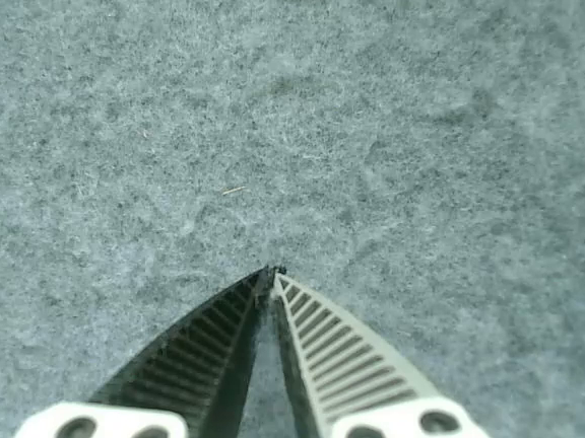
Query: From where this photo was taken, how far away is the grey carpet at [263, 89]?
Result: about 14.5 centimetres
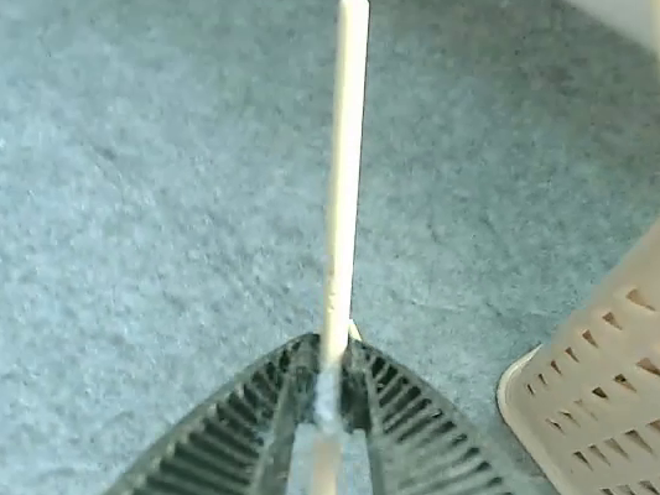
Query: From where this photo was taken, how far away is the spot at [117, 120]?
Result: about 32.7 centimetres
